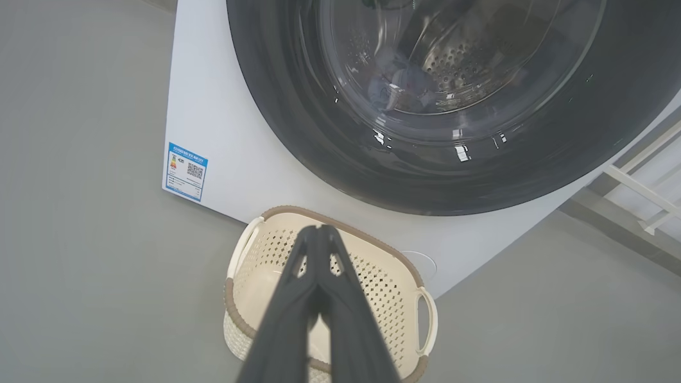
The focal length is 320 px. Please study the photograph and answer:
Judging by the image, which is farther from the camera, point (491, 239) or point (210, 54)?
point (491, 239)

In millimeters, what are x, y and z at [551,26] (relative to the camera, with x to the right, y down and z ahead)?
(234, -183, 344)

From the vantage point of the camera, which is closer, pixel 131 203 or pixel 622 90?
pixel 622 90

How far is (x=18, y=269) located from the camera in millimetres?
397

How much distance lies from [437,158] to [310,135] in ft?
0.559

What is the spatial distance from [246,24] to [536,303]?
912 millimetres

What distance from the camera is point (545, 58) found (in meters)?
0.367

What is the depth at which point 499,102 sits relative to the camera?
41.2 centimetres

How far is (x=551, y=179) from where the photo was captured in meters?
0.395

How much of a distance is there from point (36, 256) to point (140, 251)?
13.4 centimetres

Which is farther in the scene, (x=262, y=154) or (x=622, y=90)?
(x=262, y=154)

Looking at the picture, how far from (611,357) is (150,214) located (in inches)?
44.05

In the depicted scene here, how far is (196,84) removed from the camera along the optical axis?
41.8 cm

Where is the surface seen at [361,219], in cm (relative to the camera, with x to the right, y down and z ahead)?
(3.3, 4.9, 54.4)

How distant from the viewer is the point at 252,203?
1.819 feet

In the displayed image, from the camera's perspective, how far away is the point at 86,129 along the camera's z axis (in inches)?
23.45

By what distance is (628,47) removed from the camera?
30.6 centimetres

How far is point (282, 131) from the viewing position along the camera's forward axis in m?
0.410

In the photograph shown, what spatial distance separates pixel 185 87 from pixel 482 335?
0.726m

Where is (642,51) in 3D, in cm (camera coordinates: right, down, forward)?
(29.7, -13.7, 30.1)

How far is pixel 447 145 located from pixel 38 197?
63.4 centimetres
